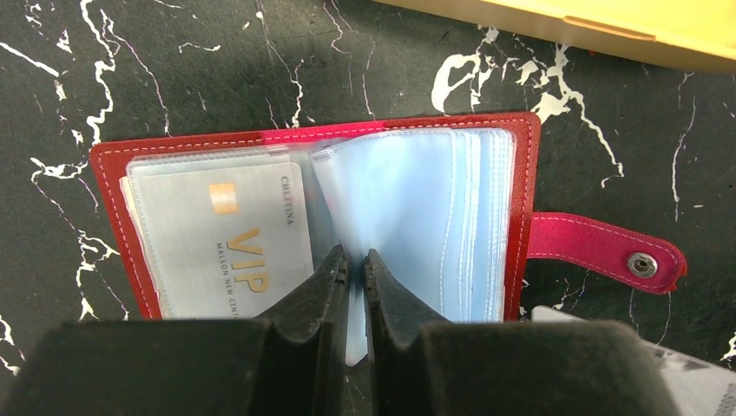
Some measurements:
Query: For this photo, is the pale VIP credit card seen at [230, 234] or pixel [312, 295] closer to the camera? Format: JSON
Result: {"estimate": "pixel [312, 295]"}
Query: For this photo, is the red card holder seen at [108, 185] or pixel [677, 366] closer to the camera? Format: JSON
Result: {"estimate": "pixel [677, 366]"}
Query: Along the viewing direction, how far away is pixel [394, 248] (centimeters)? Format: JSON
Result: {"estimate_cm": 14.5}
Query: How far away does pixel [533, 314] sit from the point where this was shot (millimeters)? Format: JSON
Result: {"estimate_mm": 175}
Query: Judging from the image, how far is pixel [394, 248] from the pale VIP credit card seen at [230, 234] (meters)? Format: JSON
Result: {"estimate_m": 0.061}
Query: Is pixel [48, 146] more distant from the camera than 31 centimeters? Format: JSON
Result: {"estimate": false}
